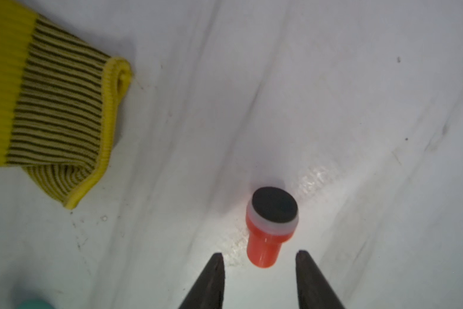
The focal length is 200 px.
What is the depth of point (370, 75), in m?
0.103
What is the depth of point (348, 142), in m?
0.111
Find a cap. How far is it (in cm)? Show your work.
Position in the image: (273, 206)
Endpoints: (247, 227), (295, 227)
Size in the image = 295 − 247 = 48 px
Real size ≈ 2.3 cm
Depth = focal length × real size ÷ size in the image = 200 × 2.3 ÷ 48 = 9.6 cm
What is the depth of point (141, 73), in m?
0.097
